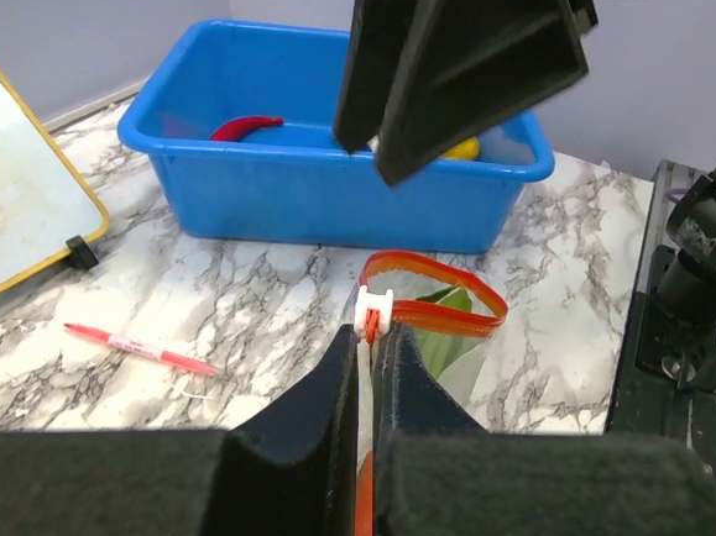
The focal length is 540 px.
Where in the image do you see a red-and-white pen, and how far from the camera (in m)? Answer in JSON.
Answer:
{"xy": [137, 347], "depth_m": 0.450}

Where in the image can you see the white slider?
(375, 301)

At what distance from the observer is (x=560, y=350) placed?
0.480 m

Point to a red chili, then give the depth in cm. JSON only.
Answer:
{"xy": [245, 127], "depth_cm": 69.8}

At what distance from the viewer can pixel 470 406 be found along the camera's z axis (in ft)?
1.411

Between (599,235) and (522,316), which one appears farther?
(599,235)

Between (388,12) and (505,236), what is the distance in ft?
1.367

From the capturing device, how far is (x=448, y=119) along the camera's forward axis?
0.183m

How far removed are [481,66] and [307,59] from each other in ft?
1.843

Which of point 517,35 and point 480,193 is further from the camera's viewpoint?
point 480,193

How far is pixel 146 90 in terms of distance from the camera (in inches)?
20.61

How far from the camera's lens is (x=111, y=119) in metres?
0.727

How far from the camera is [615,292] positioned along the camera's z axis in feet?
1.772

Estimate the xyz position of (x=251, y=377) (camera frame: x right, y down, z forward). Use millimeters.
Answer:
(-85, 89, 441)

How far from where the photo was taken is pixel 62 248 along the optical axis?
49.5 centimetres

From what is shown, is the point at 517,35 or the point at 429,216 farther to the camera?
the point at 429,216

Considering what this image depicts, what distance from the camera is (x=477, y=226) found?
0.530 m

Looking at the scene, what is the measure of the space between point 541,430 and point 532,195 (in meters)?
0.335

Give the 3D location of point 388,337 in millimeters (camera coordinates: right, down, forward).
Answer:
(8, 17, 130)

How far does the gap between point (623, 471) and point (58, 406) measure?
45.9 cm
